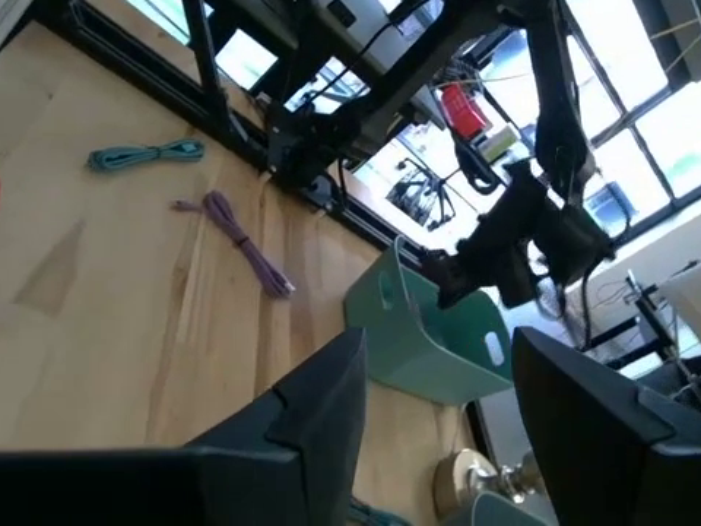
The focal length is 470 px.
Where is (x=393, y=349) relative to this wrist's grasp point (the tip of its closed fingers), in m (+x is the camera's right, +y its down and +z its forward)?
(0.032, 0.090, 0.479)

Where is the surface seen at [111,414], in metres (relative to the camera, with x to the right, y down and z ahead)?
(-0.180, 0.115, 0.379)

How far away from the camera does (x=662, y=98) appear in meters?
3.75

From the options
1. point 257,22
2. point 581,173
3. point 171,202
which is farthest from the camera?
point 257,22

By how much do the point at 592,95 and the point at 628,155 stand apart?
2.365ft

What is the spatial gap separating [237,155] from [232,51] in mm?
370

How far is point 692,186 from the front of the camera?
4.19 metres

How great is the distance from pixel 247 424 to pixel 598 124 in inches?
185.49

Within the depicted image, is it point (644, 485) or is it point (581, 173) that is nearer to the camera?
point (644, 485)

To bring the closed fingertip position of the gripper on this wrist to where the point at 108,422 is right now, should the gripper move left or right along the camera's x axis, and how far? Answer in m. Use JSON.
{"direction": "left", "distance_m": 0.203}

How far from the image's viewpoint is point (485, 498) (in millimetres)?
467

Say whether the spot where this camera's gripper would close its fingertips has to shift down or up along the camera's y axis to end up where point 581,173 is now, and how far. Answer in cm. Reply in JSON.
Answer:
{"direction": "up", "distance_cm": 11.7}

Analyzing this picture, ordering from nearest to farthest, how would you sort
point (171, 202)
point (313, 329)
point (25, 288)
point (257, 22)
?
point (25, 288) < point (171, 202) < point (313, 329) < point (257, 22)

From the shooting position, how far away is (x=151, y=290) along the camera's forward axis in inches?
18.42

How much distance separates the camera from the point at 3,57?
1.637 feet

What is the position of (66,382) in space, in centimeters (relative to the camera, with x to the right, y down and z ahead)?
(-20.8, 8.8, 37.1)

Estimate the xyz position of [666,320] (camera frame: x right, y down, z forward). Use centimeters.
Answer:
(217.5, 39.8, 301.1)

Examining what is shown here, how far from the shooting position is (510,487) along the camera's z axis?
0.57 metres

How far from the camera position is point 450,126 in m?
2.47

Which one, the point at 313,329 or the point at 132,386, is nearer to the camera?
the point at 132,386

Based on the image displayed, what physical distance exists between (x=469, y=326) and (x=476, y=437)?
0.597 feet

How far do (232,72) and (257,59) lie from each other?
0.06 m

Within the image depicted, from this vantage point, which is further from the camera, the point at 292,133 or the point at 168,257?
the point at 292,133

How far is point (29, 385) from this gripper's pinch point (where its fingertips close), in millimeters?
353

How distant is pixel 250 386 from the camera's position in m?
0.49

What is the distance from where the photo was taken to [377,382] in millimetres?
637

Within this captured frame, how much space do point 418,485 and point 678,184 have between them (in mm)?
4848
